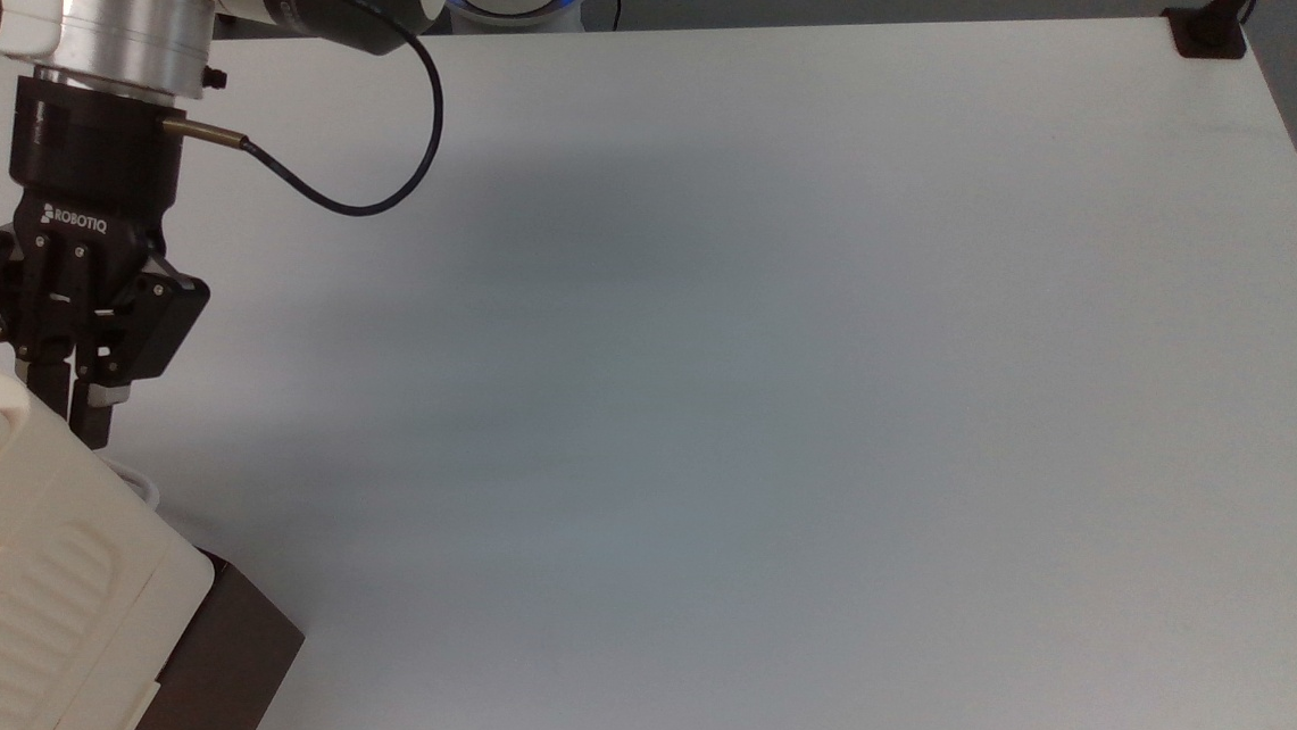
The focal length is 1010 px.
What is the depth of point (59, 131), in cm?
46.0
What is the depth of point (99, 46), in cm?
45.0
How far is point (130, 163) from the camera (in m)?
0.474
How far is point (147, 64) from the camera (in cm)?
46.1
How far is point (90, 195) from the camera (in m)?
0.468
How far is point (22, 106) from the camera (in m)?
0.466
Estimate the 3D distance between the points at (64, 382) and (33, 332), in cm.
3.4
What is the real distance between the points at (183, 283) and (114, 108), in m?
0.084
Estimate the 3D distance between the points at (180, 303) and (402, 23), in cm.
19.3
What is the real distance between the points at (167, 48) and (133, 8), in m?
0.021
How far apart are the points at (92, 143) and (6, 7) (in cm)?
6.3
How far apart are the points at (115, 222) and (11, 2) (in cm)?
10.1
